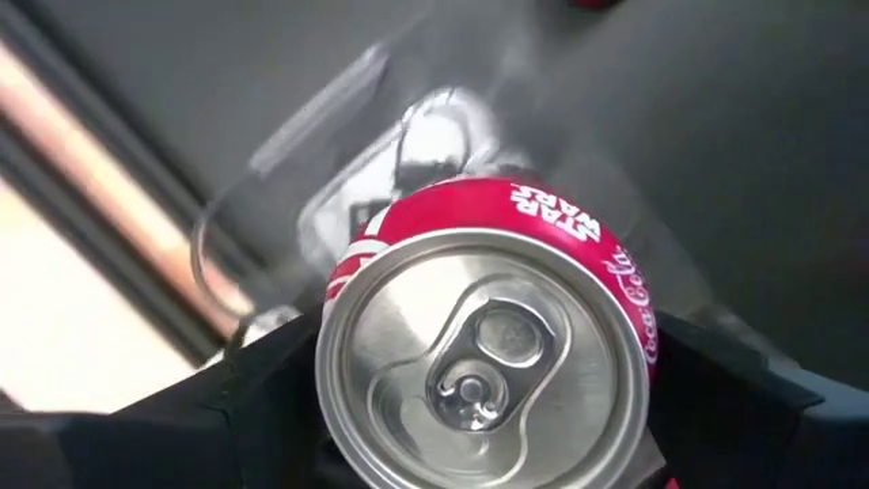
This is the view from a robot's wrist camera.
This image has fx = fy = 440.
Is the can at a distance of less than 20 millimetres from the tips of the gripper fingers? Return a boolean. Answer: False
